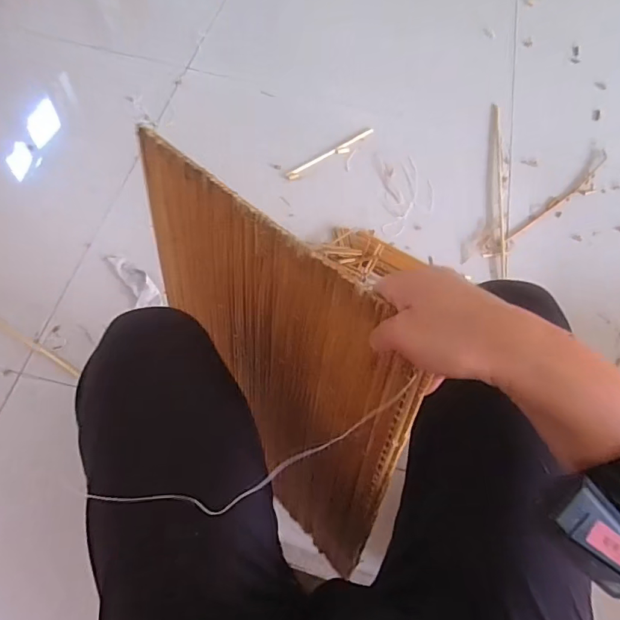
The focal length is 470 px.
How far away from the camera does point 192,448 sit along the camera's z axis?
400 mm

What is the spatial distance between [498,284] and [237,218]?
0.777 ft

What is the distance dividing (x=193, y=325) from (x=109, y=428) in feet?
0.358

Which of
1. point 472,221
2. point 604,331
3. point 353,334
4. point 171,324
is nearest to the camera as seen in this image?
point 353,334

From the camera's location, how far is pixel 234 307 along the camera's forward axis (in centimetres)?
50.0

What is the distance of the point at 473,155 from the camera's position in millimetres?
1080

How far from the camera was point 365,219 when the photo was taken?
97.3cm

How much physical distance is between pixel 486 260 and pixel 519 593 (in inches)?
27.57

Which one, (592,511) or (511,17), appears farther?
(511,17)

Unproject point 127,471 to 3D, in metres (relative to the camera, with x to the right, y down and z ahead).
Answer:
(-0.150, 0.132, 0.385)

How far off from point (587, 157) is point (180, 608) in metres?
1.200

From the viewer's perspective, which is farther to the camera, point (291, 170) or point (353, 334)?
point (291, 170)

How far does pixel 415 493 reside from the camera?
1.457 ft

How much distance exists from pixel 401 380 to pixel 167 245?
0.367 m

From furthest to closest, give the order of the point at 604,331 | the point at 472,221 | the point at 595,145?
the point at 595,145
the point at 472,221
the point at 604,331

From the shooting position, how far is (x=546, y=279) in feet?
3.022

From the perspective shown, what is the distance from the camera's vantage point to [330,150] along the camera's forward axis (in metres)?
1.044

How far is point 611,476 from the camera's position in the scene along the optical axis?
24.3 cm

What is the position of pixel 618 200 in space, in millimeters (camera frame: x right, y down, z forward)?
(684, -243, 1037)

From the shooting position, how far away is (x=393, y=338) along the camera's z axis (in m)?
0.283

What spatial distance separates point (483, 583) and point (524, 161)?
3.186 ft

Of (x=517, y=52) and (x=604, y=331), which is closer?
(x=604, y=331)

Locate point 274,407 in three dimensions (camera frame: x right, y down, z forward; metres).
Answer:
(-0.040, 0.110, 0.529)
